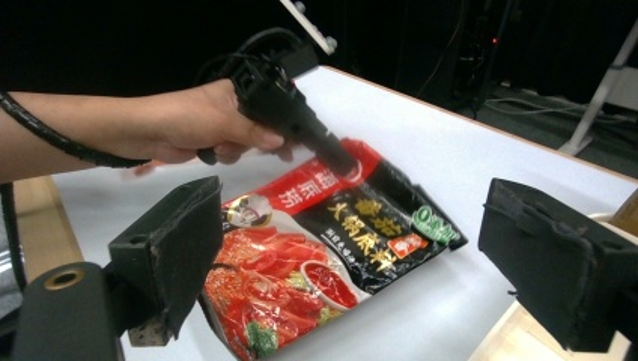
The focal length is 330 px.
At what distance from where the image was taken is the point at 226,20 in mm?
1284

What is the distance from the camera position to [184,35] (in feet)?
3.896

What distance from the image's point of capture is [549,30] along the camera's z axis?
177.6 centimetres

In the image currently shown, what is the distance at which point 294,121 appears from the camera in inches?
10.85

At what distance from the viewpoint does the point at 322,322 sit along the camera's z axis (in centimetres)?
22.7

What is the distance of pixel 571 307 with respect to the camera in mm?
68

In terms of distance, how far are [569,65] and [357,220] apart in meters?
2.120

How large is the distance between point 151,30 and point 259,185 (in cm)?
101.2

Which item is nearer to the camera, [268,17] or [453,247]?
[453,247]

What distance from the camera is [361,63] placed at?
5.511 ft

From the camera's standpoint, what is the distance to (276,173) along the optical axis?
398 millimetres

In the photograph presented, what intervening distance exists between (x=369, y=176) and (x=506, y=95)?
2.063m

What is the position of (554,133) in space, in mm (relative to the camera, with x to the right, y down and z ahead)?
(1197, -237, 1644)

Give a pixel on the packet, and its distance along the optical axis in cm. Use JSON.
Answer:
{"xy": [316, 254], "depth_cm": 26.6}

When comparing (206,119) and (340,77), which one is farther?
(340,77)

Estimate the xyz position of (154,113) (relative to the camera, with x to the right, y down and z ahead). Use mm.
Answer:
(-138, -56, 275)

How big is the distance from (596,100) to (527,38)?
2.341ft
